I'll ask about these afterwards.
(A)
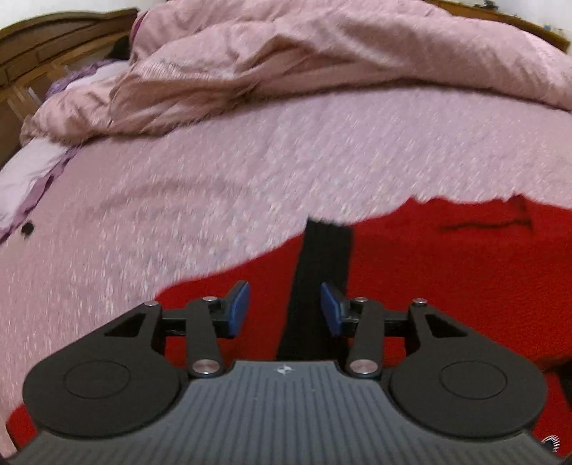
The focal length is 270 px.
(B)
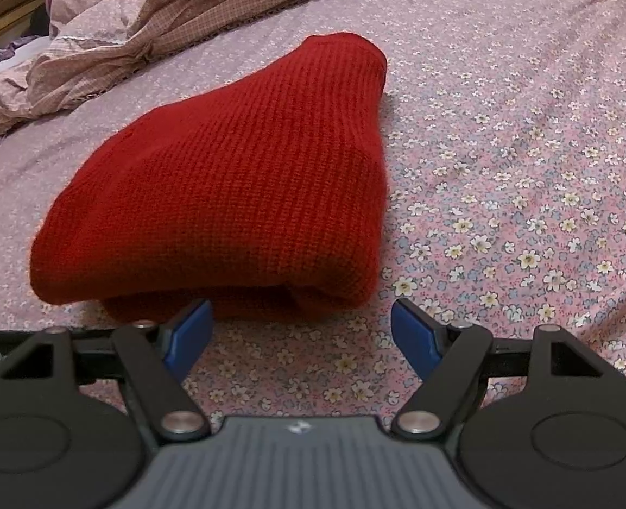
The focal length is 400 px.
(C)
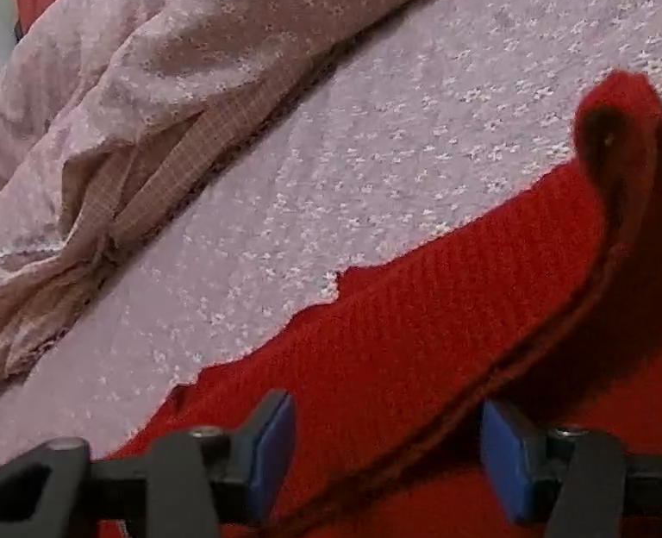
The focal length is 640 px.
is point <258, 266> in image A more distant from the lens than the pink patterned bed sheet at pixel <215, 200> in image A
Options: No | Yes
No
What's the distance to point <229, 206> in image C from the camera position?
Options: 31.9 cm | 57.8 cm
57.8 cm
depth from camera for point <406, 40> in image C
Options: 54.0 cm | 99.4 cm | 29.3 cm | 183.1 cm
54.0 cm
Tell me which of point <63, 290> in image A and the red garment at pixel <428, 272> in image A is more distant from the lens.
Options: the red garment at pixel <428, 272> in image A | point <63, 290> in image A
point <63, 290> in image A
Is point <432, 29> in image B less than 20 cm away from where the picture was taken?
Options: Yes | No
No
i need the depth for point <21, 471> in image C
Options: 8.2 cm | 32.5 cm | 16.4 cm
8.2 cm
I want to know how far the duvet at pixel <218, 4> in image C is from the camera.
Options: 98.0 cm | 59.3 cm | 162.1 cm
59.3 cm
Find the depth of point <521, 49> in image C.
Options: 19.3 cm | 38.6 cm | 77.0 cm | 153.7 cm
38.6 cm
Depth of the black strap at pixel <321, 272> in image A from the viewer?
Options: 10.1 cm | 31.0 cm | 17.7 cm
17.7 cm
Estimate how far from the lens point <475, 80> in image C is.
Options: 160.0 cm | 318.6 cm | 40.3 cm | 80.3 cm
40.3 cm
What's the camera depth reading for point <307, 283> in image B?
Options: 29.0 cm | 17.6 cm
17.6 cm
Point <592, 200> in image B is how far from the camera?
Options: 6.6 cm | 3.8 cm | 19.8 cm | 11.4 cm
19.8 cm
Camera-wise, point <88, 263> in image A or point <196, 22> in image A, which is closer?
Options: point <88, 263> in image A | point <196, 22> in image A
point <88, 263> in image A
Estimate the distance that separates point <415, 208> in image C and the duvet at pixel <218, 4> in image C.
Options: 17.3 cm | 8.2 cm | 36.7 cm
36.7 cm
